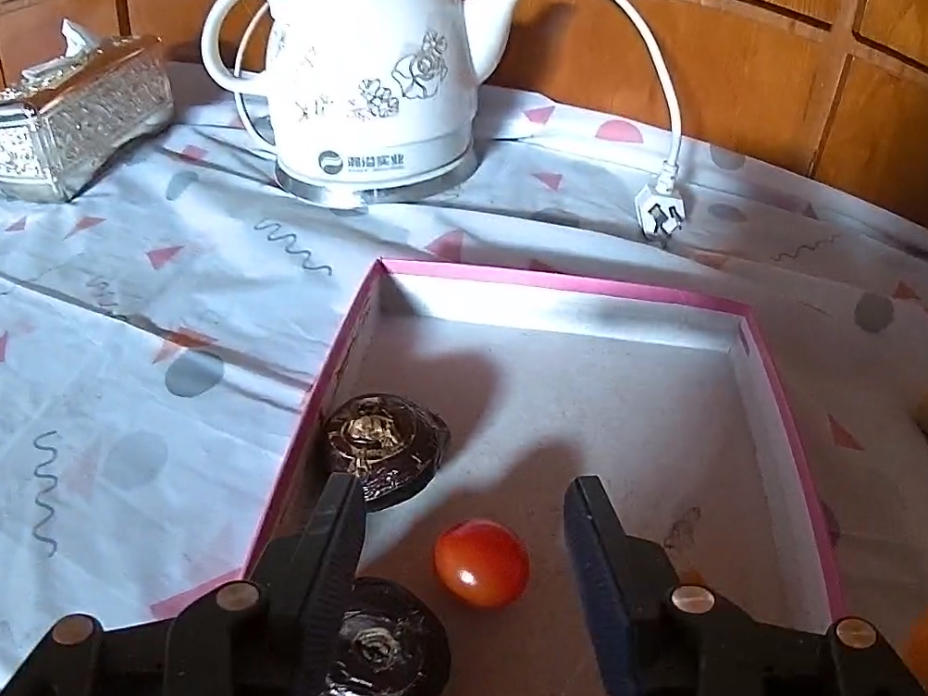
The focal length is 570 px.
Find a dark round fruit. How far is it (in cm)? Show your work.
Pixel: (386, 442)
Endpoints: (343, 405), (425, 485)
Size in the image = √((425 - 343)² + (485 - 405)²) = 115 px
Actual size ≈ 4.2 cm
Depth = focal length · actual size / size in the image = 570 · 4.2 / 115 = 20.8 cm
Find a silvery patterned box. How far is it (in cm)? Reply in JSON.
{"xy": [52, 129], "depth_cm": 34.5}
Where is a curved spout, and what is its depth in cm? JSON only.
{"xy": [489, 12], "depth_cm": 33.3}
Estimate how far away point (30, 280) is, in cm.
30.2
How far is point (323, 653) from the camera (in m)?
0.079
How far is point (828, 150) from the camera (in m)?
0.397
